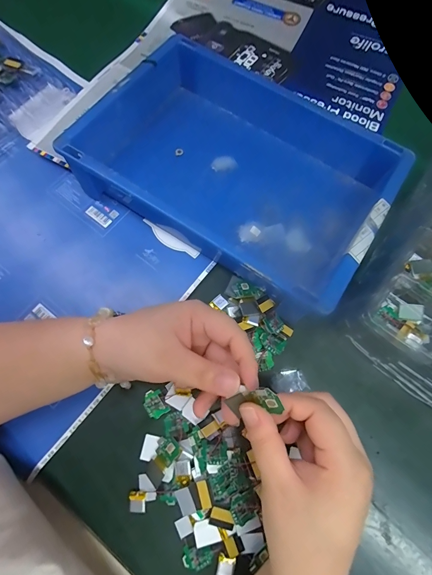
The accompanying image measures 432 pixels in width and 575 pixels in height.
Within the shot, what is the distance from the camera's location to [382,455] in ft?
0.949

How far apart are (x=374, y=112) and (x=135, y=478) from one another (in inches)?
20.70

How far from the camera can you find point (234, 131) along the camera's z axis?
15.36 inches

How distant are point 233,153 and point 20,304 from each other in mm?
292

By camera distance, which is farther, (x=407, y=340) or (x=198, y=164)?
(x=198, y=164)

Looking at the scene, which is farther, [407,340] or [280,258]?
[280,258]

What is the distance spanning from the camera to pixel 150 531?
0.272 meters

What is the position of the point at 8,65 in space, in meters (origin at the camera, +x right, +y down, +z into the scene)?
(-0.263, -0.283, 0.398)

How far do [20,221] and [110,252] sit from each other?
11.6cm

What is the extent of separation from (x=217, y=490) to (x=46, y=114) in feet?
1.513

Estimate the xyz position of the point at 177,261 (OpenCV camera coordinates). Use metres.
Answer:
(-0.041, -0.028, 0.338)

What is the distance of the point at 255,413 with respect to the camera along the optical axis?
20.5 centimetres

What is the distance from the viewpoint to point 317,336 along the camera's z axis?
12.37 inches

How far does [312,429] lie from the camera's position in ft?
0.653

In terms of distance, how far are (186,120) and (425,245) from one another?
31.0 cm

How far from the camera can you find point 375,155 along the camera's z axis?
1.120ft

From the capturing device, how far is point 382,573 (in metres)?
0.265

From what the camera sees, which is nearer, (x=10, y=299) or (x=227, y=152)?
(x=10, y=299)

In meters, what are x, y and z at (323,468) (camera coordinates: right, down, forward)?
(0.065, 0.110, 0.190)

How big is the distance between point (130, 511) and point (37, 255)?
10.67 inches

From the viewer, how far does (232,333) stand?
224mm
